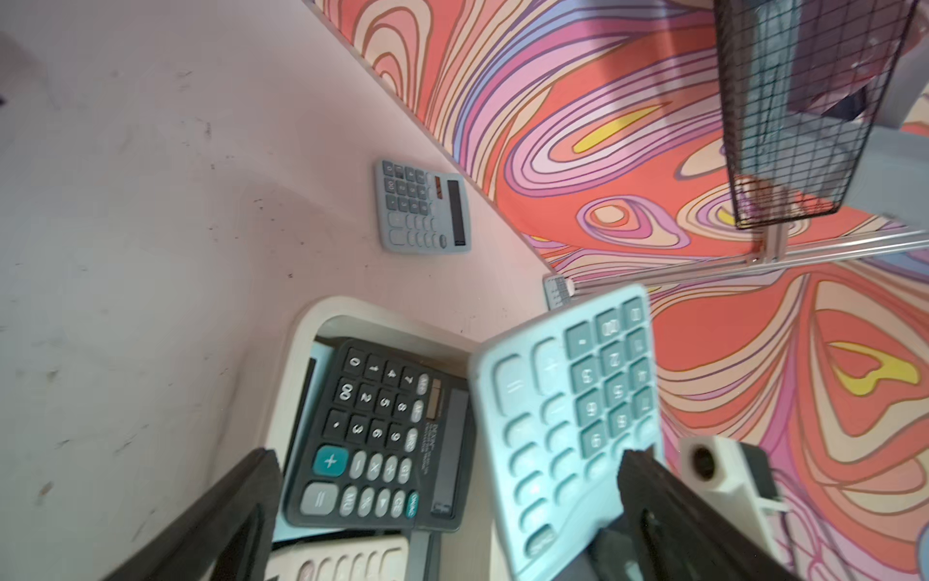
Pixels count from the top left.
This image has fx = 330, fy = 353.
Q: Sweeping your eyes left to right across the picture, which one do you see second, the black calculator @ (385, 451) or the light blue calculator @ (562, 378)? Answer in JSON.
A: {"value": "the light blue calculator"}
Q: Suppose the picture is reflected across a vertical line. Would the light blue calculator @ (562, 378) then sit to the right or left of the black calculator @ (385, 451)? Answer in JSON.
A: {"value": "left"}
Q: In a depth map from this camera where larger values mean farther, would the light blue calculator @ (562, 378) have a larger value than the black calculator @ (385, 451)? Answer in JSON.
A: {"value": "no"}
